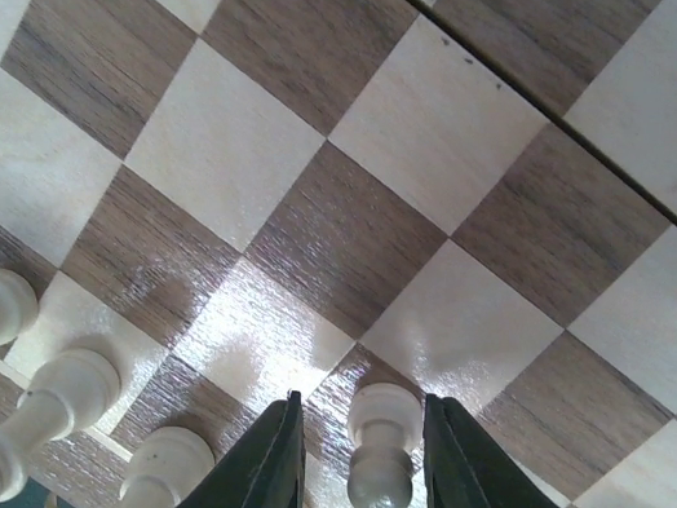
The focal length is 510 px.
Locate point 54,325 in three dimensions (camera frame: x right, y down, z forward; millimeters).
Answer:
(-65, 16, 116)

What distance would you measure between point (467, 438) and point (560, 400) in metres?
0.044

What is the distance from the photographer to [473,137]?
0.093m

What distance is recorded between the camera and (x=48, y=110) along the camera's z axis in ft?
0.335

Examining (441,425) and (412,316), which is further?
(412,316)

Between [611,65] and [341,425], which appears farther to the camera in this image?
[341,425]

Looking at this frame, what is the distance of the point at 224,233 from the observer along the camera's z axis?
10.5 centimetres

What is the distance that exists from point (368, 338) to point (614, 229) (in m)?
0.053

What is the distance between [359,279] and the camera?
0.340ft

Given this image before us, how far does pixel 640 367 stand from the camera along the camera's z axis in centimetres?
10.1

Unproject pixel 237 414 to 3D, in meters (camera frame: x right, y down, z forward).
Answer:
(-0.023, 0.037, 0.117)

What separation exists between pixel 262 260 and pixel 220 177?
19 mm

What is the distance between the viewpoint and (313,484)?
0.119 metres

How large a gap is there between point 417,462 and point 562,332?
0.143 feet

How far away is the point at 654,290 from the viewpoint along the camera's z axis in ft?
0.317

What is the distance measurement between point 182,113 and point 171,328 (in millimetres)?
47

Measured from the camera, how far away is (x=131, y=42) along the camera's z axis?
0.096m

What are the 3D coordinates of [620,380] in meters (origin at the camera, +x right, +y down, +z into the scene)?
(0.058, 0.026, 0.103)

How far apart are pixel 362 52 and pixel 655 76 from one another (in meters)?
0.052

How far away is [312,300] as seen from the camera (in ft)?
0.349

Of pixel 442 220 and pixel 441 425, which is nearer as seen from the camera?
pixel 441 425
